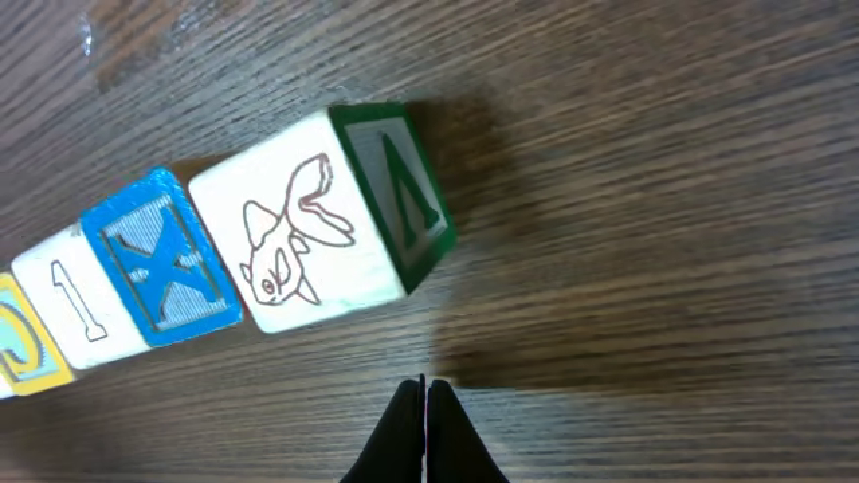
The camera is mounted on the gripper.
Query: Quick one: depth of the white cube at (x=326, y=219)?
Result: Around 64 mm
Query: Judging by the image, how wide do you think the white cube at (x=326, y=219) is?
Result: Around 28 mm
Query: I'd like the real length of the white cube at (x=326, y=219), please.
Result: Around 40 mm
